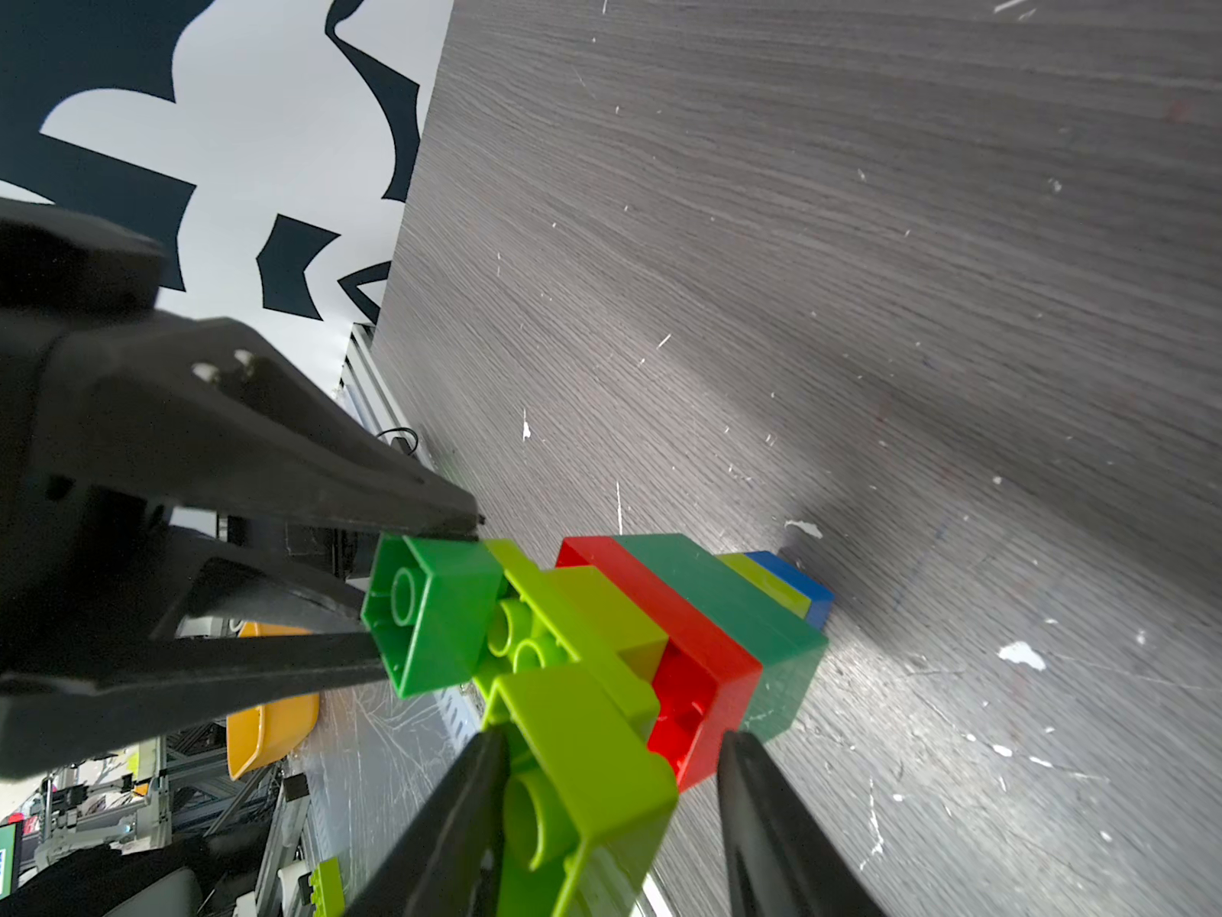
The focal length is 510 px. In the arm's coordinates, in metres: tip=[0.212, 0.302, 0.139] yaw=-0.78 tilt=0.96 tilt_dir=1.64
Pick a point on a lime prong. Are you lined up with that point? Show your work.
Lime prong: pixel (585, 763)
Going straight down, the gripper lands at: (722, 716)
Offset right in the image ~ 0.005 m (measured parallel to the ground, though from here the point appears left of the landing spot)
Offset up in the image ~ 0.005 m (measured parallel to the ground, though from here the point appears below the landing spot)
Image right, in the arm's axes = (cos(yaw), sin(yaw)) = (cos(-0.78), sin(-0.78)) = (0.711, -0.703)
Image up, in the arm's axes = (-sin(yaw), cos(yaw)) = (0.703, 0.711)
Move = offset right * image right + offset up * image up = 0.005 * (0.711, -0.703) + 0.005 * (0.703, 0.711) = (0.007, 0.000) m
Target = tip + move = (0.212, 0.302) + (0.007, 0.000) = (0.219, 0.302) m
Distance to move = sqrt(0.007**2 + 0.000**2) = 0.007 m
Lined up (within 0.02 m)? 0.007 < 0.02, so yes
